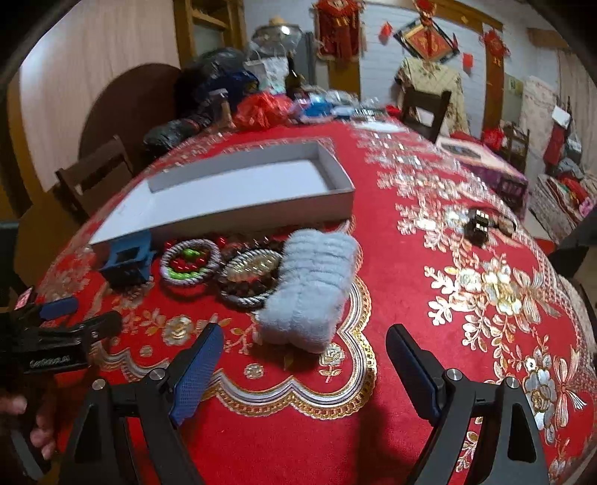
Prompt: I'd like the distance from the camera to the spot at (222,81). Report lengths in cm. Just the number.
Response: 68.1

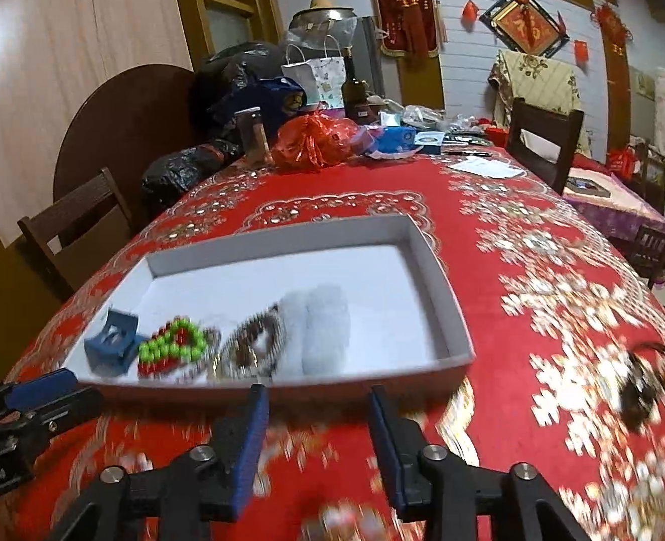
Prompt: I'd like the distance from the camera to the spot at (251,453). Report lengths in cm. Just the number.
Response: 7.5

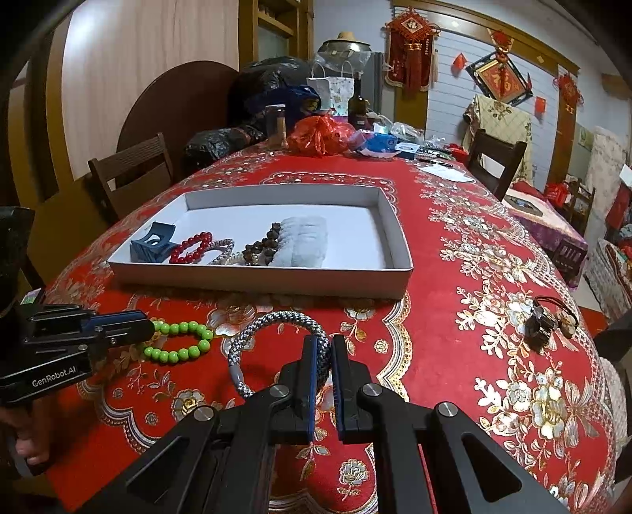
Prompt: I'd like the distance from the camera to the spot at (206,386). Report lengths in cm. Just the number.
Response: 14.7

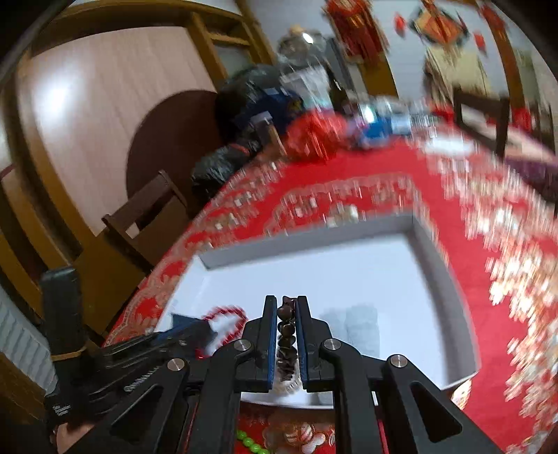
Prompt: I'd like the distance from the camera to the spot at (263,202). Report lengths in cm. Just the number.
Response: 49.9

